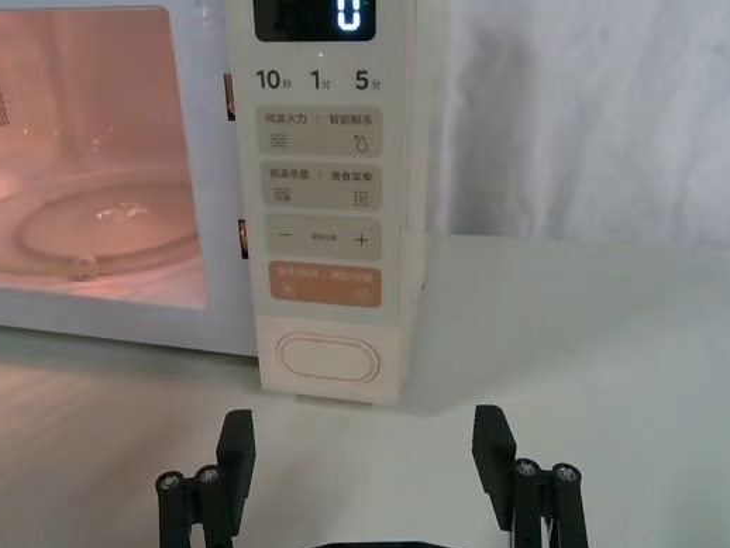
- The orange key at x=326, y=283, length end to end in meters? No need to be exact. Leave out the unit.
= 0.06
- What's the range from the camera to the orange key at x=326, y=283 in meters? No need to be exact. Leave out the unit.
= 0.29
